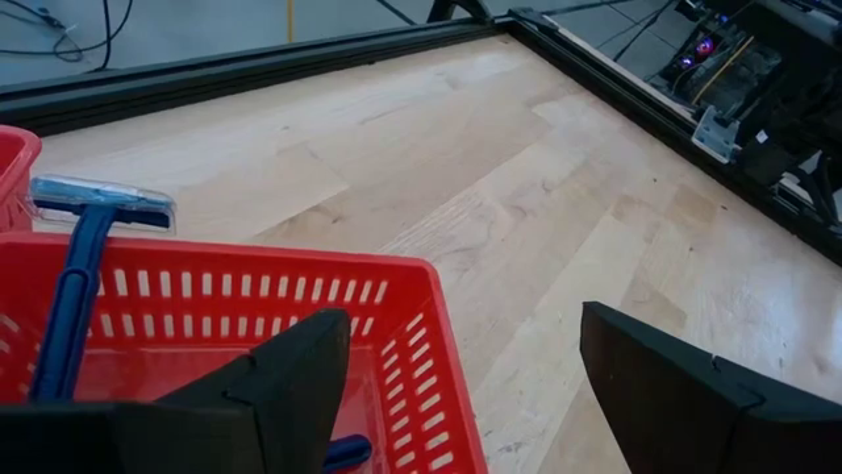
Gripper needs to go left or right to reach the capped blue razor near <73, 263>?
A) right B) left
B

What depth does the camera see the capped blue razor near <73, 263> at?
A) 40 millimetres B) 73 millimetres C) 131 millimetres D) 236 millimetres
C

